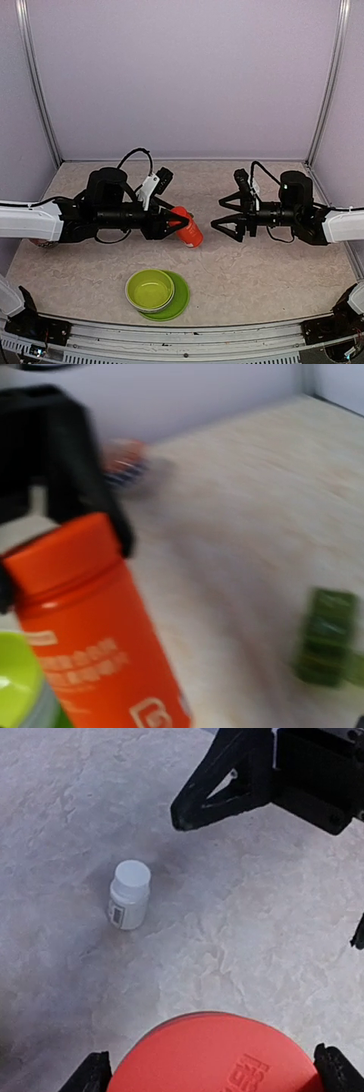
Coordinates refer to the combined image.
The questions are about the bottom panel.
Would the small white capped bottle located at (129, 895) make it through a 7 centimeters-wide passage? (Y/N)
Y
